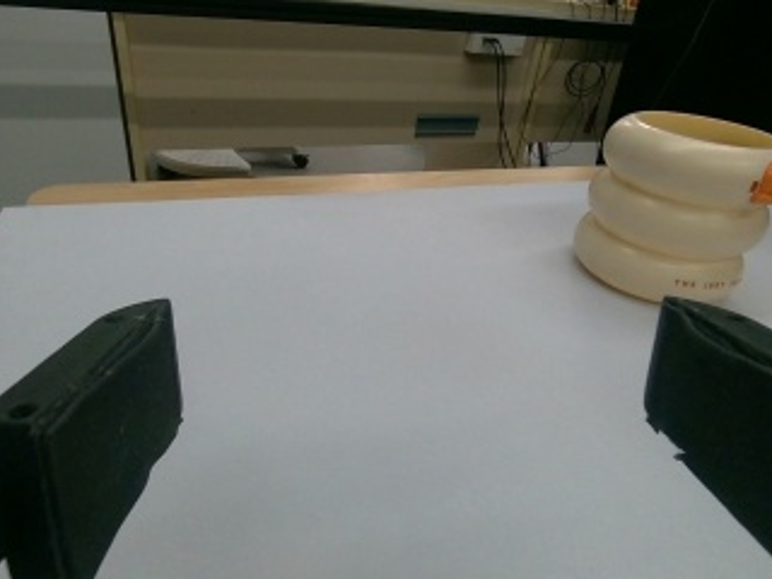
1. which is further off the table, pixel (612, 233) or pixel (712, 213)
pixel (712, 213)
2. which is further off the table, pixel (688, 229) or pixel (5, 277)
pixel (688, 229)
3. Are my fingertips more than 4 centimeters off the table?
yes
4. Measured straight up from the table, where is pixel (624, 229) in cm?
4.2 centimeters
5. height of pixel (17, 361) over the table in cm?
0.0 centimeters
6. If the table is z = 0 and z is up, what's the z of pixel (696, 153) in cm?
9.4 centimeters
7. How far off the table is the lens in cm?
16.3 centimeters
